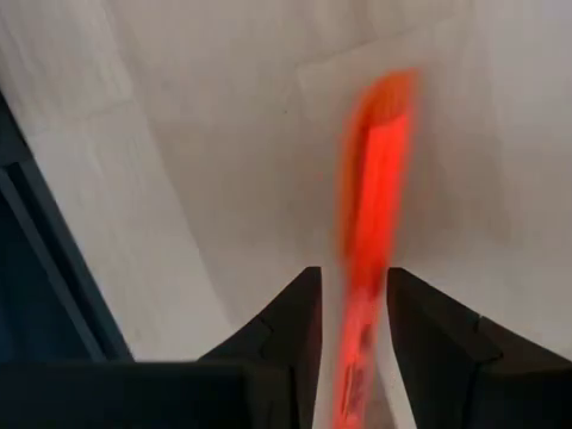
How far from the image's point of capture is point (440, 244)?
10.9 cm

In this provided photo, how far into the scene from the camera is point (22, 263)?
0.487ft

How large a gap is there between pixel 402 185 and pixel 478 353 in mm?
56

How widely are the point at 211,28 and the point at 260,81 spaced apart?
18mm

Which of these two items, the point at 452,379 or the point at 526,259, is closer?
the point at 452,379

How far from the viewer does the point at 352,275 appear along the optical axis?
0.11 meters

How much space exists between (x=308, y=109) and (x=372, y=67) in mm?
20

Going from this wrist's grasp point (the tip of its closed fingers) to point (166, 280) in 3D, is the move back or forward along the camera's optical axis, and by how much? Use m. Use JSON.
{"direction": "forward", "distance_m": 0.026}

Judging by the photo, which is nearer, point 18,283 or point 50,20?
point 50,20

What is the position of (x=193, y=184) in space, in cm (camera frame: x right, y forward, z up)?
(-2.8, 11.9, 0.9)

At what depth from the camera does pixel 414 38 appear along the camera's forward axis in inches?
3.62

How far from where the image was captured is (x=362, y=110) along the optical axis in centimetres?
9.9

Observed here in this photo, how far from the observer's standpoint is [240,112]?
10.8cm

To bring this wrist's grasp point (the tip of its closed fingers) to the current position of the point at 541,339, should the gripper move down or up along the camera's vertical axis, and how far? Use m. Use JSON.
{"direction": "down", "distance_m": 0.019}

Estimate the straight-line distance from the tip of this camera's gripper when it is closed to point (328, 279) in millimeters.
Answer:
13

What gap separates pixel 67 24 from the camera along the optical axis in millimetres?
110

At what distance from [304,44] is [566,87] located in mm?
65

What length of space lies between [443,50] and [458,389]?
2.98 inches

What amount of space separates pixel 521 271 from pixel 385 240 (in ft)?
0.13

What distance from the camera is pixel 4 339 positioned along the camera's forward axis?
16.1cm

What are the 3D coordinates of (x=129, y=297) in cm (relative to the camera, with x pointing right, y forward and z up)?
(-5.5, 14.0, -2.9)

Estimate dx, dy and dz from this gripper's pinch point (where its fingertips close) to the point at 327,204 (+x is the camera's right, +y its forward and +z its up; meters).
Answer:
(-0.007, 0.003, 0.022)

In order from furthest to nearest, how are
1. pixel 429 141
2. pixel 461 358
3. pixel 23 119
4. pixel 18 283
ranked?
1. pixel 18 283
2. pixel 23 119
3. pixel 429 141
4. pixel 461 358

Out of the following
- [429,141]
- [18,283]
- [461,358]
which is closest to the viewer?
[461,358]

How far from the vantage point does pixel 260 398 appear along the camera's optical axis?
0.04 meters

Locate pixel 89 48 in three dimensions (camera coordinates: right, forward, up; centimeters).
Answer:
(-5.4, 11.1, 4.6)

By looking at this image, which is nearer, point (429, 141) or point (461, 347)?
point (461, 347)
